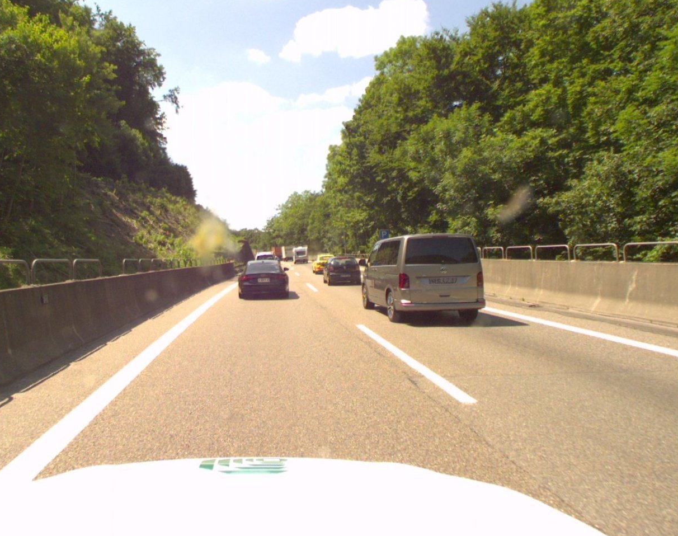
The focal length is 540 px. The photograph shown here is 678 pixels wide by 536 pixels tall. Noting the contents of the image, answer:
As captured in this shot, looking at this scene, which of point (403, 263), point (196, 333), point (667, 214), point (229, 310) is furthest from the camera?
point (667, 214)

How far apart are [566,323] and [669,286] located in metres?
1.89

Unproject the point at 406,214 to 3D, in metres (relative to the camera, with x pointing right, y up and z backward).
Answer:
(5.10, 4.42, -46.84)

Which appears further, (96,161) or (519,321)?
(96,161)

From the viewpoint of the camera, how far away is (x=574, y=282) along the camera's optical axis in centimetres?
1500

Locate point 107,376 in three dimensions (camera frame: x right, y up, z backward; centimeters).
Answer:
(-304, -140, -668)

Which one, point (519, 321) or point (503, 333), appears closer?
point (503, 333)

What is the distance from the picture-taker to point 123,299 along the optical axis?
12438 millimetres

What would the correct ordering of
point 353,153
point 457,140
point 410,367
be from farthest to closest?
point 353,153 > point 457,140 > point 410,367

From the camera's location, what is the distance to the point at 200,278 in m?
28.3

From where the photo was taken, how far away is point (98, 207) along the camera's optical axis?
46177 mm

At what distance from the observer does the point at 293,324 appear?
1244cm

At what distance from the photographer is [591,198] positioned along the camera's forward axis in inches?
855

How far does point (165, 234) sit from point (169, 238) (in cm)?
87

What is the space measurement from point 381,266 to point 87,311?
7027mm

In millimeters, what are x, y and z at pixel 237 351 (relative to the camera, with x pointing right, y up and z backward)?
(-1679, -1333, -8604)

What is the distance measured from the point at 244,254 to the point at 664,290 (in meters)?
67.5

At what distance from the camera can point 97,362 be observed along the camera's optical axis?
7.55 metres

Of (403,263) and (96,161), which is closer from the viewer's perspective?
(403,263)

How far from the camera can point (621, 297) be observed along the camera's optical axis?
1329cm

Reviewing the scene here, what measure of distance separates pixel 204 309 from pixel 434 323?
740cm

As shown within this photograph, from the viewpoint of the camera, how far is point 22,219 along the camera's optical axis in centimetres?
3991

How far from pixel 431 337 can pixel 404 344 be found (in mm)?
1107
